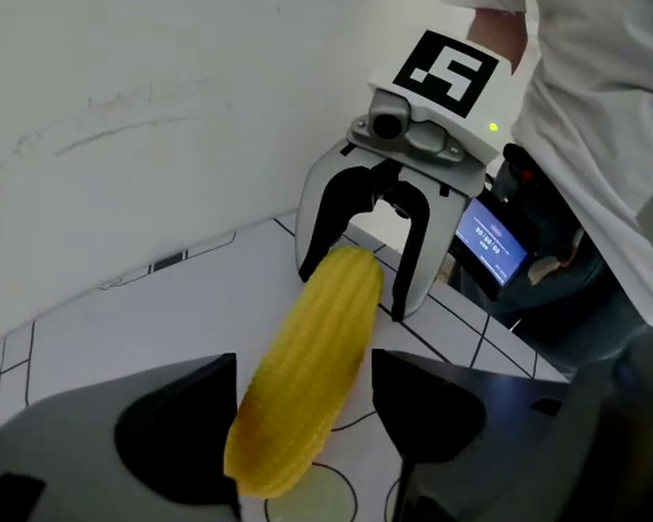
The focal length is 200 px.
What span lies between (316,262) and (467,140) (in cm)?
12.8

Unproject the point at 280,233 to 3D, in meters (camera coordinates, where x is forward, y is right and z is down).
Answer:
(0.223, -0.052, -0.031)

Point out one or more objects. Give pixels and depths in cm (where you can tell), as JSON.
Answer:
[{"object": "blue glow", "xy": [488, 240], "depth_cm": 23.9}, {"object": "sheet", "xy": [308, 506]}]

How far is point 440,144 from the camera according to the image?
10.6cm

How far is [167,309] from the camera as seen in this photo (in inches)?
5.10

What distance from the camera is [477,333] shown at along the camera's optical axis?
0.533ft

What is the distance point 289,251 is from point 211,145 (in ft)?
0.421

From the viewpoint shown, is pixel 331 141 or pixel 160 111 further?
pixel 331 141

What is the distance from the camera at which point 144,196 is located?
0.128 m

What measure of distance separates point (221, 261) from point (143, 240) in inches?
3.17

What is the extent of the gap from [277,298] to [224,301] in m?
0.044

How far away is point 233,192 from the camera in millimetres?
190

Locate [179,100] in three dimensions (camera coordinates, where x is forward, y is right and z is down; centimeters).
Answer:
(11.0, -11.5, -13.2)

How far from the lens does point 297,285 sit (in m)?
0.173

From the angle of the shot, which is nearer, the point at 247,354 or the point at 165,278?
the point at 247,354

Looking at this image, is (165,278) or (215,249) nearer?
(165,278)

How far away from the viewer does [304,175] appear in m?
0.243

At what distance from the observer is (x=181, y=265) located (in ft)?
0.539
